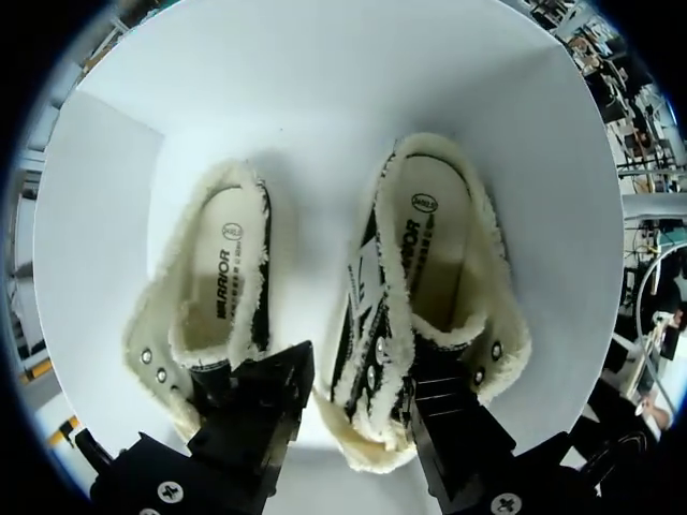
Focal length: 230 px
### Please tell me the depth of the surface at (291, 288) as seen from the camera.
17 cm.

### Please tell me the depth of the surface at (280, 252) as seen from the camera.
16 cm.

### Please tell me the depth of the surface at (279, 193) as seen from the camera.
16 cm.

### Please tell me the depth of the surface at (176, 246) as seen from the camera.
12 cm.

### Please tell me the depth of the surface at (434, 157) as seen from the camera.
13 cm.

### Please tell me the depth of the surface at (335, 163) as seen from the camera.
16 cm.

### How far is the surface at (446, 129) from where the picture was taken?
15 cm.

